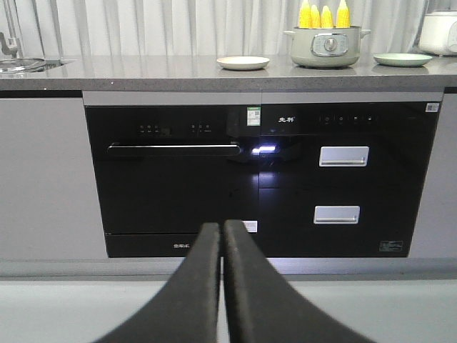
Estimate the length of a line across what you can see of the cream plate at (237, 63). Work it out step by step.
Physical size ≈ 17.3 cm
Edge pixels: (218, 63), (268, 63)
Size in the image = 268 - 218 = 50 px
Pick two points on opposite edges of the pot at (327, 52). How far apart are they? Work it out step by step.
Physical size ≈ 12.2 cm
Edge pixels: (327, 29), (327, 67)
Size in the image = 67 - 29 = 38 px
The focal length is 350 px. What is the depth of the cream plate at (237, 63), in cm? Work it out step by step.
Distance = focal length * physical size / size in the image = 350 * 17.3 / 50 = 121.1 cm
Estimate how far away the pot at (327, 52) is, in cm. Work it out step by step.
Distance = focal length * physical size / size in the image = 350 * 12.2 / 38 = 112.4 cm
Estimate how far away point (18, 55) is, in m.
1.60
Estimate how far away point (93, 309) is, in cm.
129.6
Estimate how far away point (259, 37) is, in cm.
165.8
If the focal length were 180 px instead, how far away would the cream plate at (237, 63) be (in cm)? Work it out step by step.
Distance = focal length * physical size / size in the image = 180 * 17.3 / 50 = 62.3 cm
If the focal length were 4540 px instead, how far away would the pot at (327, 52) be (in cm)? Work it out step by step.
Distance = focal length * physical size / size in the image = 4540 * 12.2 / 38 = 1457.6 cm
